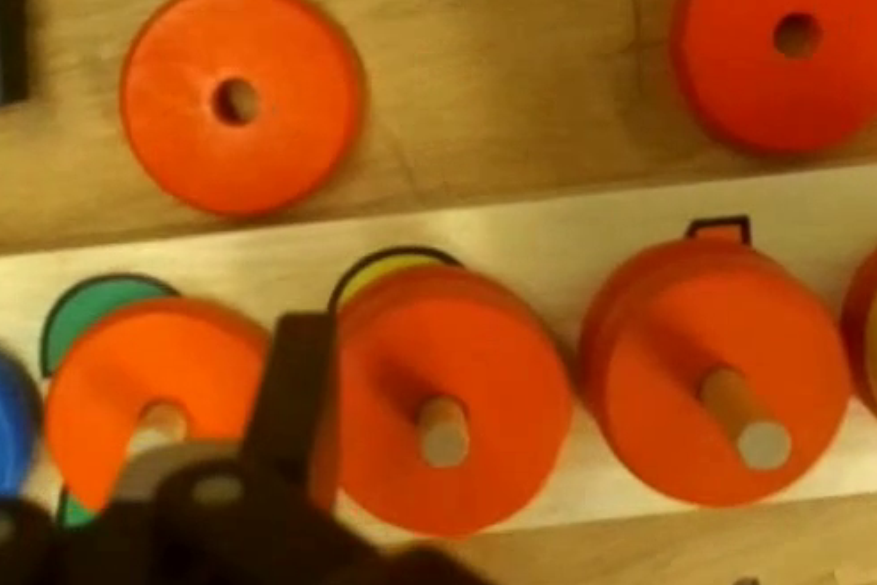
> Would the orange circle get closer to the centre if the camera's view shifted right?
yes
> Which side of the frame should the arm head for if it wants to touch the orange circle: left or right?
right
